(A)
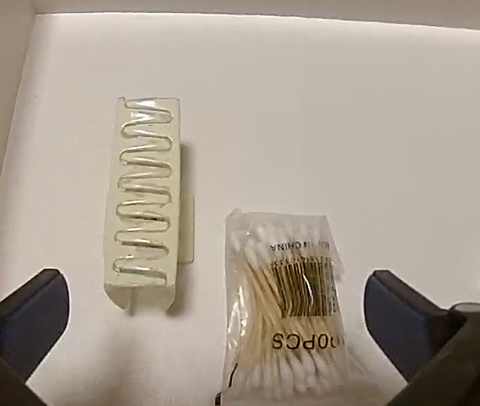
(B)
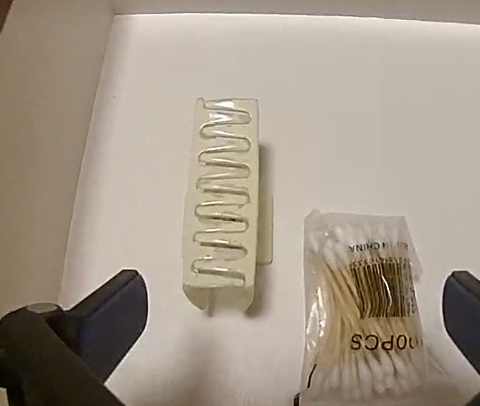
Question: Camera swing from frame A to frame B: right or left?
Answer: left

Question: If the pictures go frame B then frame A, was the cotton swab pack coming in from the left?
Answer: no

